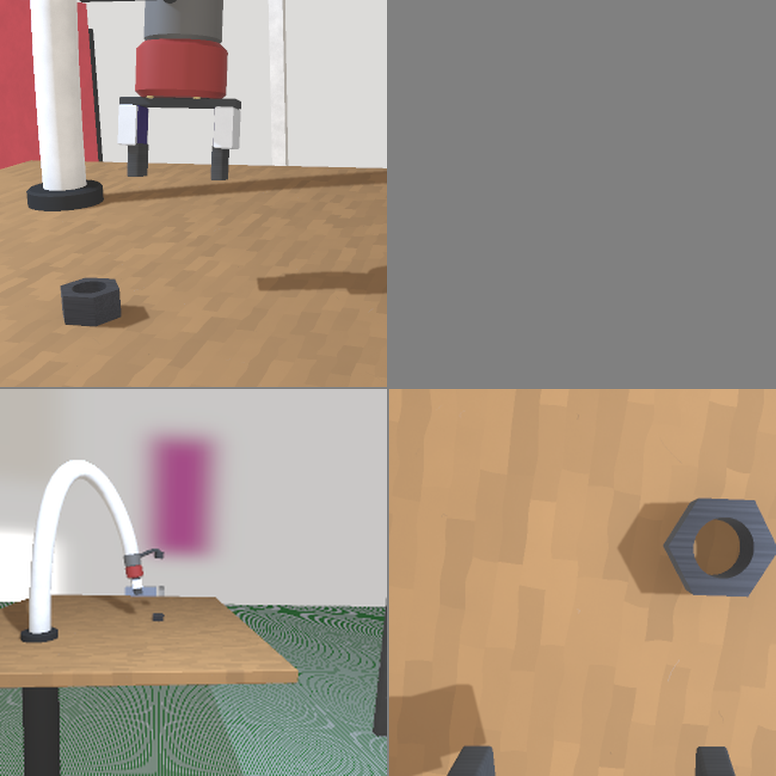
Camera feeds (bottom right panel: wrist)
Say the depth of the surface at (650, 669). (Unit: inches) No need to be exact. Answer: 8 inches
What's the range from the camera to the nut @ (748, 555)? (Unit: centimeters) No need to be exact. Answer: 19 centimeters
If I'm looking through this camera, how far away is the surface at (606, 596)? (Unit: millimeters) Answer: 208 millimeters
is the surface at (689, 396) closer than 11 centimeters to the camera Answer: nope
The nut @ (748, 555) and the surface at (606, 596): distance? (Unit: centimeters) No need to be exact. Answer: 6 centimeters
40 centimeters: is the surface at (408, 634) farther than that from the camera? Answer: nope
